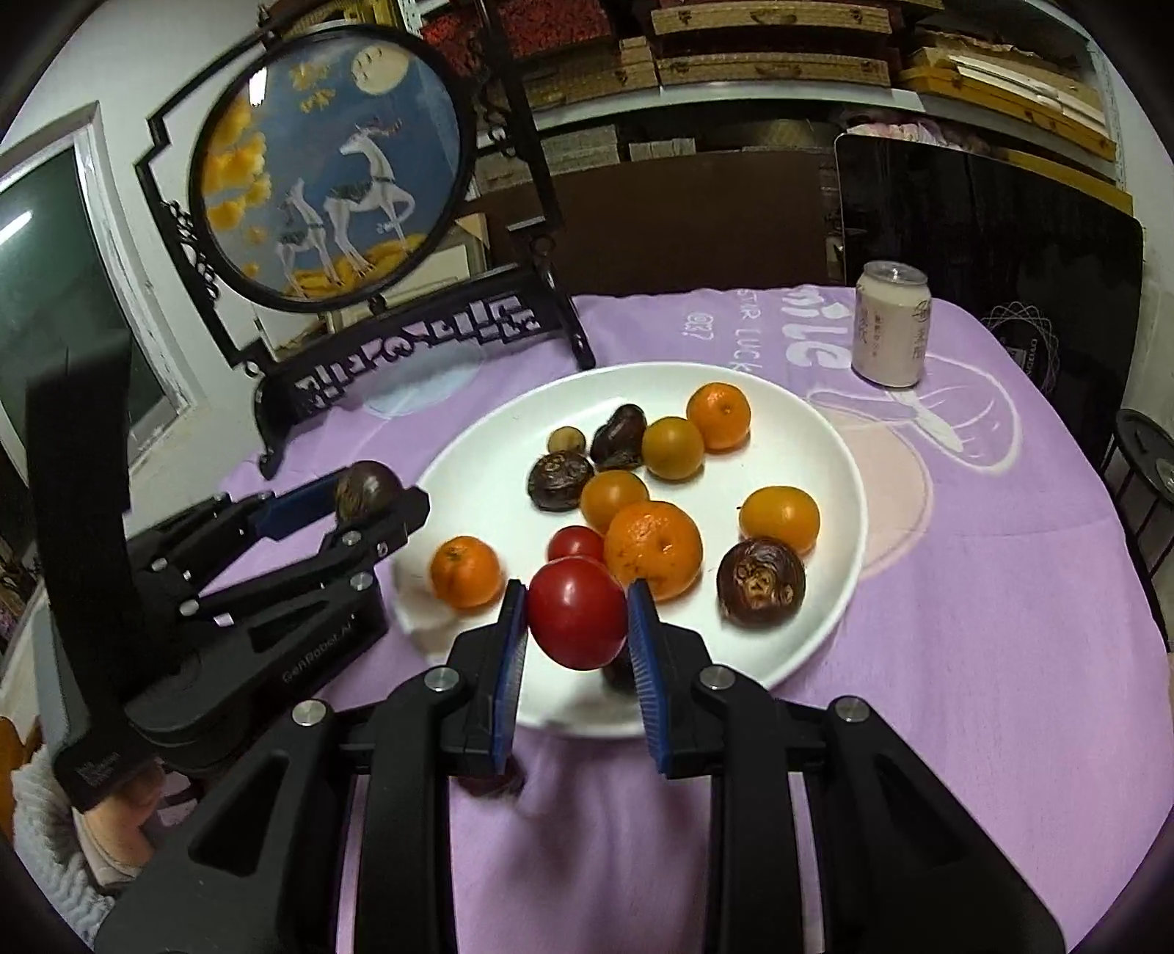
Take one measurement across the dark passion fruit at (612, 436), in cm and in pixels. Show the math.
Real size ~ 2.9 cm
Opposite edges: (594, 434), (642, 441)
Size in pixels = sqrt((642 - 594)**2 + (441 - 434)**2) = 49 px
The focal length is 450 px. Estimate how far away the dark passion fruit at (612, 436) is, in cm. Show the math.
Distance = focal length * real size / size in pixels = 450 * 2.9 / 49 = 26.6 cm
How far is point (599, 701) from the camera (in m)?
0.173
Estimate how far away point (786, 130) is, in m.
0.717
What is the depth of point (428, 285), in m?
1.118
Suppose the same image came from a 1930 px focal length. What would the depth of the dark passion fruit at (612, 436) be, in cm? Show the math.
Distance = focal length * real size / size in pixels = 1930 * 2.9 / 49 = 114.2 cm
